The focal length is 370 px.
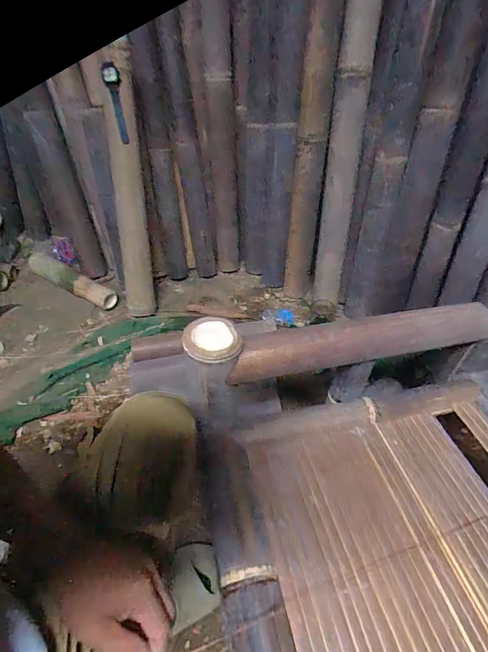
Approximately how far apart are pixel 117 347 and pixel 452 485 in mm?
800

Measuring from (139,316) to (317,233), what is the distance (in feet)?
1.90

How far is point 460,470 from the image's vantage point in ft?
1.63

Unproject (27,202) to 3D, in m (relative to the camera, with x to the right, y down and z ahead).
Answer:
(-0.685, -0.390, 1.156)

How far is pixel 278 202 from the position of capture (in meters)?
1.00

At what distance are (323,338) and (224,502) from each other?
0.25m

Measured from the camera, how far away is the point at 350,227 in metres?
0.99

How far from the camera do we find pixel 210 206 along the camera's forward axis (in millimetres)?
1061

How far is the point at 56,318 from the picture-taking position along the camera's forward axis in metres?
1.08

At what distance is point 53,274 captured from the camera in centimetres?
113.8

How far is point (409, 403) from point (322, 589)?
0.30 m

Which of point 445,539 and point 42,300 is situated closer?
point 445,539

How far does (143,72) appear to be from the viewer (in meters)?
0.70

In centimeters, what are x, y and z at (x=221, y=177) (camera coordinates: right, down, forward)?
(-5.6, -37.3, 92.0)

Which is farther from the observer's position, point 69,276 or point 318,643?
point 69,276

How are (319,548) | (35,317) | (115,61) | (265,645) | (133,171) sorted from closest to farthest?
1. (265,645)
2. (319,548)
3. (115,61)
4. (133,171)
5. (35,317)

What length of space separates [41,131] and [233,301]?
2.305 feet

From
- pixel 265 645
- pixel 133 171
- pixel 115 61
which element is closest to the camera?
pixel 265 645

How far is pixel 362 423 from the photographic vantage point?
53.4cm

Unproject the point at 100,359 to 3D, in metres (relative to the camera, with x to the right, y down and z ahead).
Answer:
(-0.377, 0.087, 0.961)

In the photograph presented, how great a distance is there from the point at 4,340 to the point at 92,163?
535mm

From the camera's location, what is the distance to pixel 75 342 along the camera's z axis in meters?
1.01

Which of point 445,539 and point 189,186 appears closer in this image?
point 445,539
